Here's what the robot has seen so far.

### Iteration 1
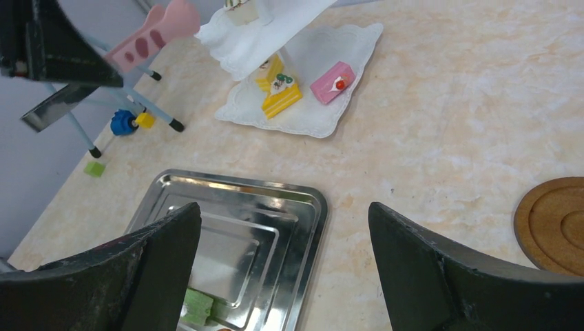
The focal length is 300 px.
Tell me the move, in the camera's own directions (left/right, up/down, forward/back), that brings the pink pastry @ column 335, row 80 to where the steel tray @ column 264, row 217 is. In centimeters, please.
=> 10.6 left, 20.3 down and 3.5 back

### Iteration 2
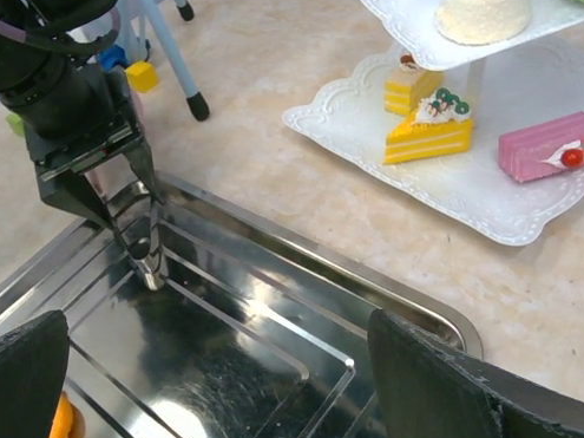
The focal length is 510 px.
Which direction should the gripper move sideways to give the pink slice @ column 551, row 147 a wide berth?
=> left

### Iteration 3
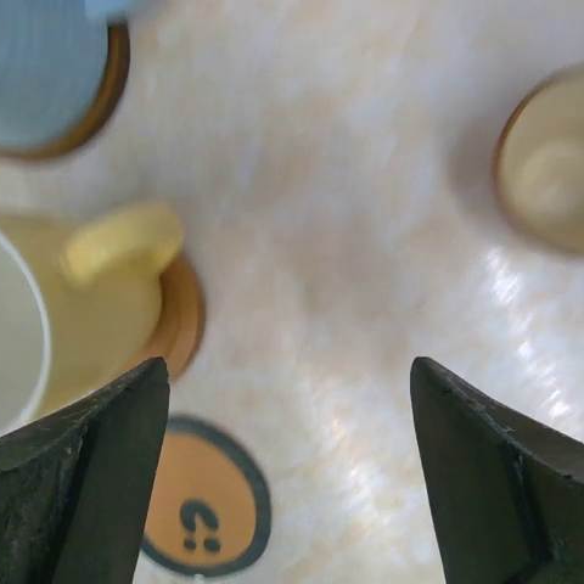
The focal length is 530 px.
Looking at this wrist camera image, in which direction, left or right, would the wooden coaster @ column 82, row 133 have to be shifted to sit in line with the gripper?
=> right
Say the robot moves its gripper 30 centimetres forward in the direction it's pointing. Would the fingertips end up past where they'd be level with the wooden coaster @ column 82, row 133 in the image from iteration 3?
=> yes
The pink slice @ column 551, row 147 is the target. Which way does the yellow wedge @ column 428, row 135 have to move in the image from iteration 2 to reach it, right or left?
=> right
